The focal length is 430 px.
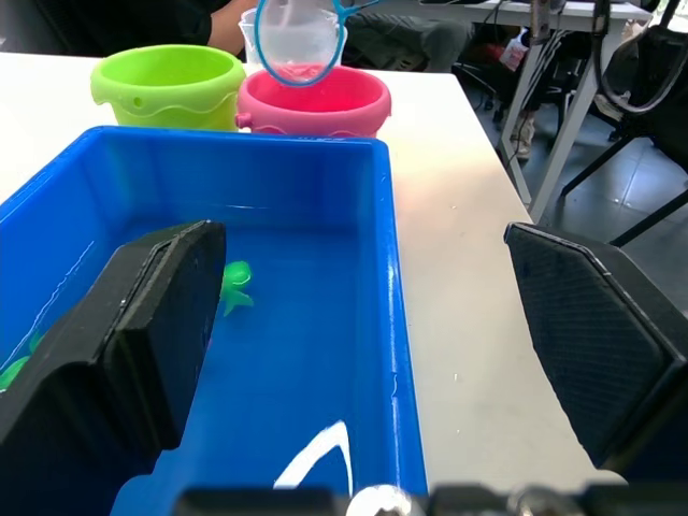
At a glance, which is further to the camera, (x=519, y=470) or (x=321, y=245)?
(x=321, y=245)

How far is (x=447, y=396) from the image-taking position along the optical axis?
22.1 cm

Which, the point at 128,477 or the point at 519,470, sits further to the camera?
the point at 519,470

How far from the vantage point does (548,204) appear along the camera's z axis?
161.5 centimetres

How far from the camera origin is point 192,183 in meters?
0.289

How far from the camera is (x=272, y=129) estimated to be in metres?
0.284

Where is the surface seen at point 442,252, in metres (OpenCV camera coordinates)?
(0.076, -0.005, 0.317)

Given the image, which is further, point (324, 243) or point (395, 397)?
point (324, 243)

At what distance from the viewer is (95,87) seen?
303mm

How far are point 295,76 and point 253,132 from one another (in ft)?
0.249

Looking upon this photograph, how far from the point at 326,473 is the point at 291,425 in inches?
1.06

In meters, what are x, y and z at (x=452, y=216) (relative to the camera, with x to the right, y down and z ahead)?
(0.094, -0.035, 0.357)

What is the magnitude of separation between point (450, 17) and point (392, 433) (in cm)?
112.8

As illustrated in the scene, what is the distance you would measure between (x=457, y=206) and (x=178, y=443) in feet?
1.099

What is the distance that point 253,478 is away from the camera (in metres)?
0.175

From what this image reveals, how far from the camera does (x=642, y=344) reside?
2.31 inches

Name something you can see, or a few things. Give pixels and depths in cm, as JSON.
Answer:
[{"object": "green toy fish", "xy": [234, 286], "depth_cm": 25.0}]

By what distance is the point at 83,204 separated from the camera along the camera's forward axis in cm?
26.0
